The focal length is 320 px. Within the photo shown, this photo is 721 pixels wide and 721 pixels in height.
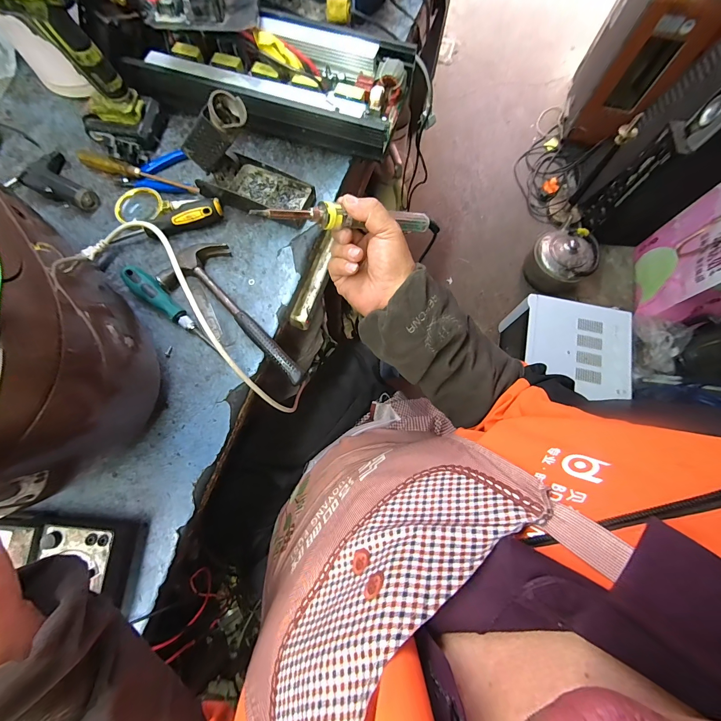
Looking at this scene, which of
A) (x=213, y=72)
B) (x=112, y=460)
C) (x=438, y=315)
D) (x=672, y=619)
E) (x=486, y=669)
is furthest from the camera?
(x=213, y=72)

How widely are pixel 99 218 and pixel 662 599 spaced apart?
2.330 ft

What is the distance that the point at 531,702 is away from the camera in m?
0.15

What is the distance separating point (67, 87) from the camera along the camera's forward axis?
0.55 metres

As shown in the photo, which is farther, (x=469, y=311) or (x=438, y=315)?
(x=469, y=311)

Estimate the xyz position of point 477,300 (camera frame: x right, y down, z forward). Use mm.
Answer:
(498, -254, 1362)

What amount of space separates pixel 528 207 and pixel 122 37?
1.54 metres

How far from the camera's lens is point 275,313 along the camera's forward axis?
45.3cm

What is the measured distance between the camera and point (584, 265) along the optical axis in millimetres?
1219

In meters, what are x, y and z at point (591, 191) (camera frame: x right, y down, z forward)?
(0.963, -0.705, 1.341)

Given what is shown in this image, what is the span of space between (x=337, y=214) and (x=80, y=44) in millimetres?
428

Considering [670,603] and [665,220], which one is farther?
[665,220]

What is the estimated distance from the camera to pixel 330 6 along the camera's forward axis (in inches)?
22.39

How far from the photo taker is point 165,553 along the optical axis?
37.3 centimetres

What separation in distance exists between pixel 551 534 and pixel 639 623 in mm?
57

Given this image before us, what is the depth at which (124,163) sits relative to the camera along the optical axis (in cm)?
49.0

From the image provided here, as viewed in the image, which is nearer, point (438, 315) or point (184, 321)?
point (438, 315)

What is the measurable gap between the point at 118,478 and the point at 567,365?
1132mm

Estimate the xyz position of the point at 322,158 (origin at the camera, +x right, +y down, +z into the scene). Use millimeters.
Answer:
(-62, -330, 524)

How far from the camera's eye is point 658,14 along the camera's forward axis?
1088 mm

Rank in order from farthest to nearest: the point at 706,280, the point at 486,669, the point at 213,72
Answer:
the point at 706,280 > the point at 213,72 > the point at 486,669

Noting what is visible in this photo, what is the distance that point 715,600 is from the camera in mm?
128

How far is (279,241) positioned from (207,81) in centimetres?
25.9
